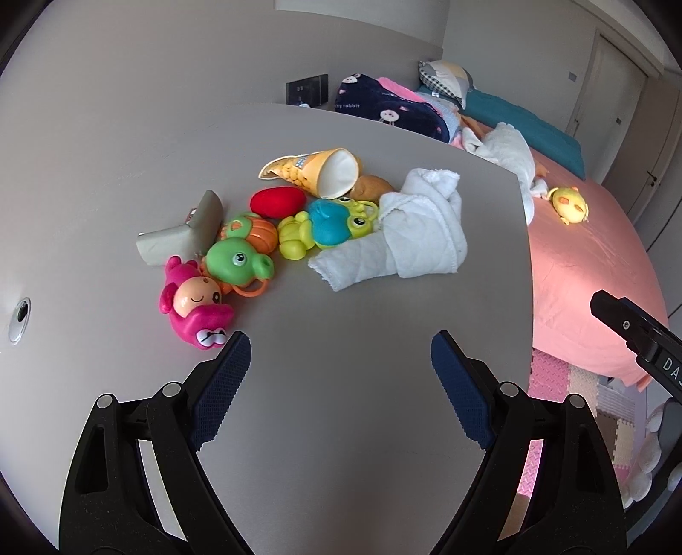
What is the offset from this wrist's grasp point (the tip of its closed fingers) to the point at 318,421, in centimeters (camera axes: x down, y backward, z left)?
(4.8, 0.1, 1.3)

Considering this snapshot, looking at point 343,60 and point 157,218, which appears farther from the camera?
point 343,60

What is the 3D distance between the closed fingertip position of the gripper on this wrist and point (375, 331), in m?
0.04

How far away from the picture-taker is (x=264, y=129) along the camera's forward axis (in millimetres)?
358

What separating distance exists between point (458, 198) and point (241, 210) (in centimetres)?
19.1

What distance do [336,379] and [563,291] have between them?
37.63 inches

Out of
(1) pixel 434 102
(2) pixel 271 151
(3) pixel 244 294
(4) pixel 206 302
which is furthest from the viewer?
(1) pixel 434 102

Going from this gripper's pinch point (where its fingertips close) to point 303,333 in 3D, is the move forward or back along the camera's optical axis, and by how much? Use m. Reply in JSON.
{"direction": "forward", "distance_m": 0.032}

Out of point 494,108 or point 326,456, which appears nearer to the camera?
point 326,456

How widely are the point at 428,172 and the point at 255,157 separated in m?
0.22

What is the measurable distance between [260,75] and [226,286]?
45.4 cm

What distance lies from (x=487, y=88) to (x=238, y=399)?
3.10 meters

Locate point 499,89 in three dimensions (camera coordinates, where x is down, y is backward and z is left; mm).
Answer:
(-1900, -1868, -1627)

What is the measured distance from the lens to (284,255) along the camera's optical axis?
0.19 metres

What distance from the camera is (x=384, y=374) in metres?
0.15

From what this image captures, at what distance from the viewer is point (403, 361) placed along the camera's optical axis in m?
0.15

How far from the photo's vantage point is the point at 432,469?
4.46 inches

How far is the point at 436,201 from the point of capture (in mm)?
169

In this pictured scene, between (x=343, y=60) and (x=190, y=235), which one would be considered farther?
(x=343, y=60)

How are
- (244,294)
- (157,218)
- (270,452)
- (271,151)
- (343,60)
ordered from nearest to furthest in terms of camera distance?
(270,452) → (244,294) → (157,218) → (271,151) → (343,60)

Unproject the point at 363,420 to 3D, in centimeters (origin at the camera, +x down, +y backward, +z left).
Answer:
(8.3, -13.2, -1.2)

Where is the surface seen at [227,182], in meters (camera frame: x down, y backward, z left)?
(-0.100, -0.261, 0.128)

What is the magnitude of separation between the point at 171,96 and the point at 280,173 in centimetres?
25.5

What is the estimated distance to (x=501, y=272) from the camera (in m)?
0.21

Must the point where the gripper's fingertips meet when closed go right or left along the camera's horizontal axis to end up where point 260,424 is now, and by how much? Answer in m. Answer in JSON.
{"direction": "left", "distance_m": 0.046}

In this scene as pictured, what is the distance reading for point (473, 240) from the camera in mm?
232

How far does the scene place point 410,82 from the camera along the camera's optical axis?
126.8cm
